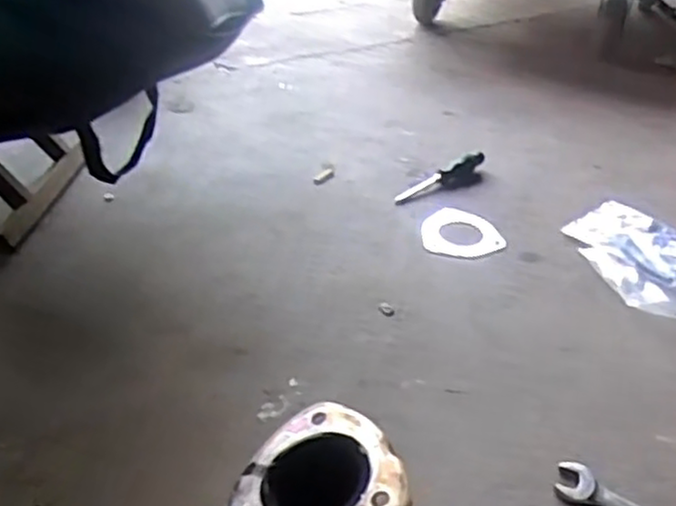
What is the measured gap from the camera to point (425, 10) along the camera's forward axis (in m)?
1.793

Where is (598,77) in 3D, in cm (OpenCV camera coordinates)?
(55.8, -37.7, 152.7)

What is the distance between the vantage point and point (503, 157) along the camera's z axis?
1183 mm

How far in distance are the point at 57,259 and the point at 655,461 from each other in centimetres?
72.7

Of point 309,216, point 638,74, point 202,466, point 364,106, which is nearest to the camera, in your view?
point 202,466

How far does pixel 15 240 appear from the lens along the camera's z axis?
94.2 centimetres

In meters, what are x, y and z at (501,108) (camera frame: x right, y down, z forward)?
(0.310, -0.273, 1.354)

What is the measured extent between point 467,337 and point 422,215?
25.1 cm

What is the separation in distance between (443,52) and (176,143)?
0.717 metres

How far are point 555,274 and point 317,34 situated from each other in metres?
0.991

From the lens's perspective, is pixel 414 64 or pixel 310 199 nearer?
pixel 310 199

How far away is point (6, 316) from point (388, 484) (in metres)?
0.560

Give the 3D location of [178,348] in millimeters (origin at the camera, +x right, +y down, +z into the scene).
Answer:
(-173, 104, 799)

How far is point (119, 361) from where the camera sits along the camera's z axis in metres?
0.780

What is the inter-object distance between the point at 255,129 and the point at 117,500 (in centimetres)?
75.4

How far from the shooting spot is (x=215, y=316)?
0.848 m

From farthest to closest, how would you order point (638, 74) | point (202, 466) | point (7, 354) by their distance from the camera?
1. point (638, 74)
2. point (7, 354)
3. point (202, 466)

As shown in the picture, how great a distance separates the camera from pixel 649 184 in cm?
115.5

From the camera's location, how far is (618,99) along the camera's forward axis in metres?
1.421

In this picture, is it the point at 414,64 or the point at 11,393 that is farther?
the point at 414,64

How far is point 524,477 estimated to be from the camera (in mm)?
663

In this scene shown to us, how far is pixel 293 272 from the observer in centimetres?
91.7

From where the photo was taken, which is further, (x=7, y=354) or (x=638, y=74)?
(x=638, y=74)
